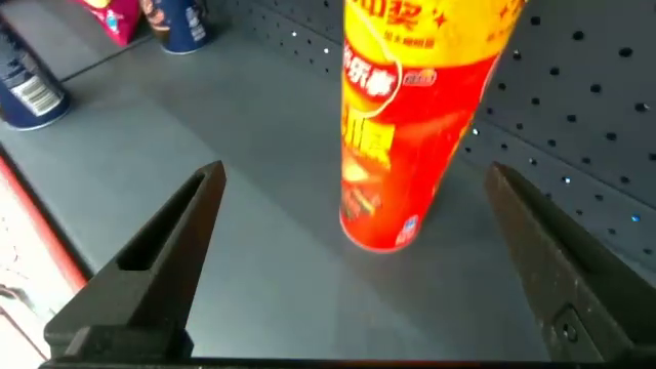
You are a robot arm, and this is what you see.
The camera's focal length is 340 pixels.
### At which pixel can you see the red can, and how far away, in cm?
(x=410, y=132), 15 centimeters

